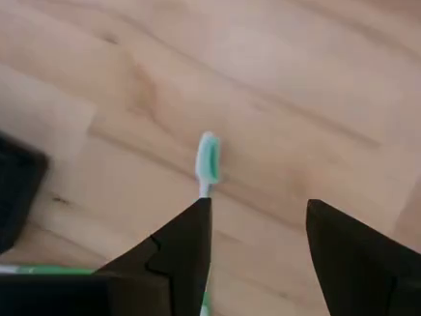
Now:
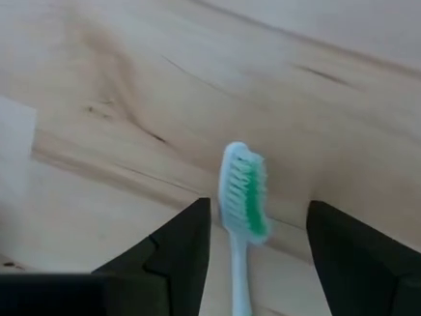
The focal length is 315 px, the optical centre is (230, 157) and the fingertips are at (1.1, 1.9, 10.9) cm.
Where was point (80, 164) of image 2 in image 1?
[118, 139]
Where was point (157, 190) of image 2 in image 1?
[161, 158]
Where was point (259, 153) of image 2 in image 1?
[219, 139]
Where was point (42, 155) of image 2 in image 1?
[96, 132]
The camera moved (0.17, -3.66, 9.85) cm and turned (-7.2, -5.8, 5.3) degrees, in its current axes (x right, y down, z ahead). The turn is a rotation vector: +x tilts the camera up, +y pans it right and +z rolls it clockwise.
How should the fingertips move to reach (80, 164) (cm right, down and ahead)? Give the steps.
Same point in image 1: (118, 139)
Lens distortion: small
With the camera's turn undone = (118, 139) rotated by (7.2, 5.8, -5.3) degrees = (149, 109)
Parallax in x = 149 - 80 = 69 px
Pixels from centre = 149 - 230 = -81 px
Depth = (focal length * move right - pixels from centre * move ahead) / parallax = (315 * 0.17 - (-81) * 9.85) / 69 = (53.55 - (-797.85)) / 69 = 851.4 / 69 = 12.3 cm
Right of the camera = (x - centre x) * depth / focal length = (80 - 230) * 12.3 / 315 = -5.9 cm
Down from the camera = (y - centre y) * depth / focal length = (164 - 157) * 12.3 / 315 = 0.3 cm
Offset = (right, down, depth) - fingertips = (-5.9, 0.3, 12.3) - (1.1, 1.9, 10.9) = (-7.0, -1.6, 1.4) cm
If I closed now, would that point be between the fingertips? no
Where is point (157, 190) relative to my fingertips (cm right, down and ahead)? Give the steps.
Same point in image 1: (161, 158)
Lens distortion: small
With the camera's turn undone = (161, 158) rotated by (7.2, 5.8, -5.3) degrees = (192, 123)
Parallax in y = 123 - 190 = -67 px
Pixels from centre = 123 - 157 = -34 px
Depth = (focal length * move down - pixels from centre * move ahead) / parallax = (315 * (-3.66) - (-34) * 9.85) / (-67) = (-1152.9 - (-334.9)) / (-67) = -818 / (-67) = 12.2 cm
Right of the camera = (x - centre x) * depth / focal length = (157 - 230) * 12.2 / 315 = -2.8 cm
Down from the camera = (y - centre y) * depth / focal length = (190 - 157) * 12.2 / 315 = 1.3 cm
Offset = (right, down, depth) - fingertips = (-2.8, 1.3, 12.2) - (1.1, 1.9, 10.9) = (-3.9, -0.6, 1.3) cm
If I closed now, would that point be between the fingertips? maybe
